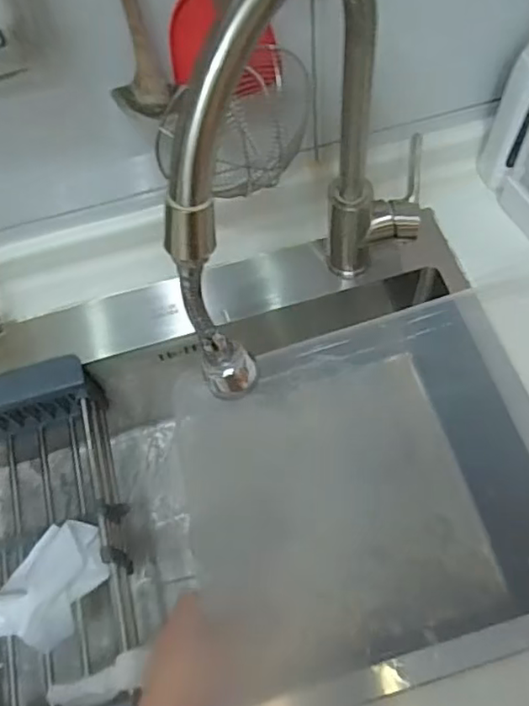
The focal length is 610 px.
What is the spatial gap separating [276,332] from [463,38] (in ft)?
1.263

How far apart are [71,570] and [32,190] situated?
378 mm

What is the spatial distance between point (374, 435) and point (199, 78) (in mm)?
553

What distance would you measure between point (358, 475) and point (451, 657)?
0.275m

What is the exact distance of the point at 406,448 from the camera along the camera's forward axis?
2.473 ft

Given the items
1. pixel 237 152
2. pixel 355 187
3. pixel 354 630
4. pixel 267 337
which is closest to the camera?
pixel 237 152

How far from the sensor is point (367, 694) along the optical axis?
0.501 m

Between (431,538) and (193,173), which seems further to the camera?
(431,538)

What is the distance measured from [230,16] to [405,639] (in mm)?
477

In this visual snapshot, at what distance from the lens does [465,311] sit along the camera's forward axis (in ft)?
2.068

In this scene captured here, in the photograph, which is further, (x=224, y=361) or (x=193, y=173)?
(x=224, y=361)

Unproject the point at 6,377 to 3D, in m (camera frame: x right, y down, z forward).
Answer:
(-0.279, 0.026, 0.673)

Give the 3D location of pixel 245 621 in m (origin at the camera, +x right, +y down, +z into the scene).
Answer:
(-0.021, 0.311, 0.716)

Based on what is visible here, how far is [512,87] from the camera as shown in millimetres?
592

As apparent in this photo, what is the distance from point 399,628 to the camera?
0.518 meters

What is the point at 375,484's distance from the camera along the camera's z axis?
29.61 inches

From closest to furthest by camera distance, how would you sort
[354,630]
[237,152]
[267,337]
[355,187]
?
[237,152]
[355,187]
[354,630]
[267,337]

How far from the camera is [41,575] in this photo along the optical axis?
1.987 feet

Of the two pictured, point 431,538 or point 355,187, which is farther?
point 431,538

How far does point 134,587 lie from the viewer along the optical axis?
2.347ft

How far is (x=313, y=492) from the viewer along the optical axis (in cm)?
76.6

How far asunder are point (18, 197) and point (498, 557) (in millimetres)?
642

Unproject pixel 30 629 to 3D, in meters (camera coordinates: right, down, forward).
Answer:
(-0.220, 0.260, 0.587)
